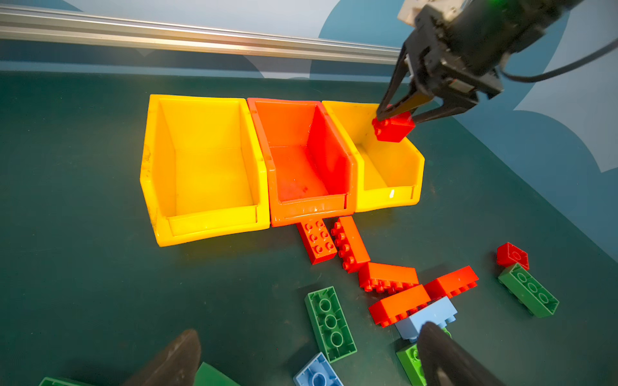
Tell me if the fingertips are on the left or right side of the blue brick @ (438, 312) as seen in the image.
Left.
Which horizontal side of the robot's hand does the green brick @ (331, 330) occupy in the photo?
Right.
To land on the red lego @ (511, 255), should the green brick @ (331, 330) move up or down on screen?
Up.
